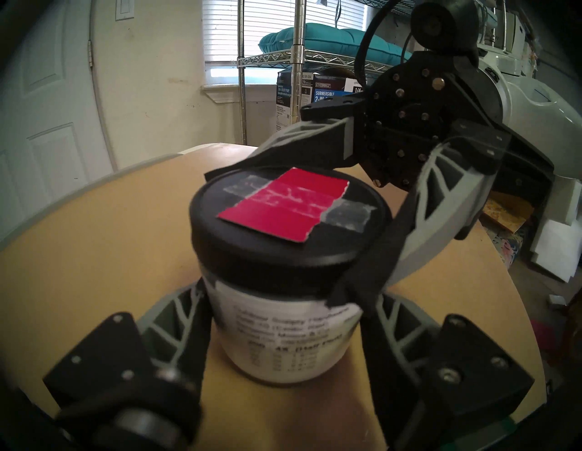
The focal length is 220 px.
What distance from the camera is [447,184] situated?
7.9cm

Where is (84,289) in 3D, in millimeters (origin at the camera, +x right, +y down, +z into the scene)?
(-141, 45, 128)

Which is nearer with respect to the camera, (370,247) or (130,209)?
(370,247)

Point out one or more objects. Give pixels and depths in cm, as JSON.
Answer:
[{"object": "paint jar", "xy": [283, 340], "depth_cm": 7.5}]

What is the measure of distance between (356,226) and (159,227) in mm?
187

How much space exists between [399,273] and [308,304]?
0.094 ft

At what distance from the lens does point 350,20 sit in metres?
0.986

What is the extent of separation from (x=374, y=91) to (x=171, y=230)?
0.193m

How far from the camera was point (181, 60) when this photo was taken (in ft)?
2.388

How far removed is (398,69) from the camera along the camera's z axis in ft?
0.370

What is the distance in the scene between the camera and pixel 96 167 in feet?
2.569

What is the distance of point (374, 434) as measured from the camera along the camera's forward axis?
0.077 meters

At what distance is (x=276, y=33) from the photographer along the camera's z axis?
676 mm

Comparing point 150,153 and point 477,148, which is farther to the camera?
point 150,153

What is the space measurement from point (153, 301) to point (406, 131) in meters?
0.187

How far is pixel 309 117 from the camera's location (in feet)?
0.443

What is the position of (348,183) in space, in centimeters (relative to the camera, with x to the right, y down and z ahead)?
(2.6, -1.8, 9.6)

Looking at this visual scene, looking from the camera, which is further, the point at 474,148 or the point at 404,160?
the point at 404,160
